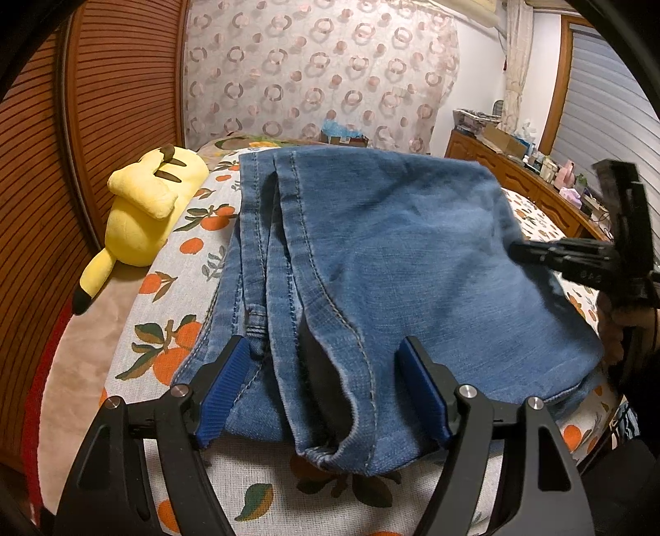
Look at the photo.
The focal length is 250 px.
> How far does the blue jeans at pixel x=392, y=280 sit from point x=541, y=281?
Approx. 0.167 m.
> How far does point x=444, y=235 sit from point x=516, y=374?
Approx. 0.112 m.
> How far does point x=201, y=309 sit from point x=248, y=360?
Approx. 0.060 m.
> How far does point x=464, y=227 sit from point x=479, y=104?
Approx. 2.573 m.
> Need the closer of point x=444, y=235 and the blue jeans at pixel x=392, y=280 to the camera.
The blue jeans at pixel x=392, y=280.
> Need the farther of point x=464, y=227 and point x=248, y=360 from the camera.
Point x=464, y=227.
